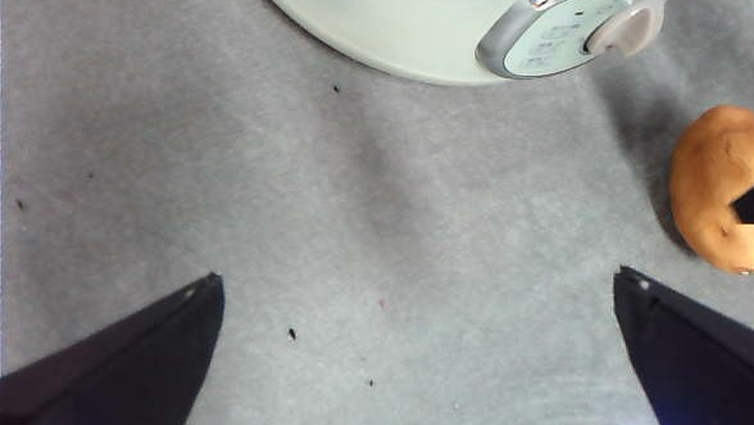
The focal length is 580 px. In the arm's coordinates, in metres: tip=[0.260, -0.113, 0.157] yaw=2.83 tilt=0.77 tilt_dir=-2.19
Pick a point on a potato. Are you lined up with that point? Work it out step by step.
Potato: pixel (731, 148)
Where the gripper would land, going straight down: (329, 343)
Offset right in the picture ≈ 0.202 m
Offset up in the picture ≈ 0.100 m
Picture right, in the arm's axes = (cos(yaw), sin(yaw)) = (cos(2.83), sin(2.83)) = (-0.952, 0.307)
Picture up, in the arm's axes = (-sin(yaw), cos(yaw)) = (-0.307, -0.952)
Move = offset right · picture right + offset up · picture up = 0.202 · (-0.952, 0.307) + 0.100 · (-0.307, -0.952) = (-0.223, -0.033) m
Goal = tip + move = (0.260, -0.113) + (-0.223, -0.033) = (0.037, -0.146) m
Distance to move = √((-0.223)² + (-0.033)²) = 0.225 m
Lined up (within 0.02 m)? 0.225 ≥ 0.02, so no
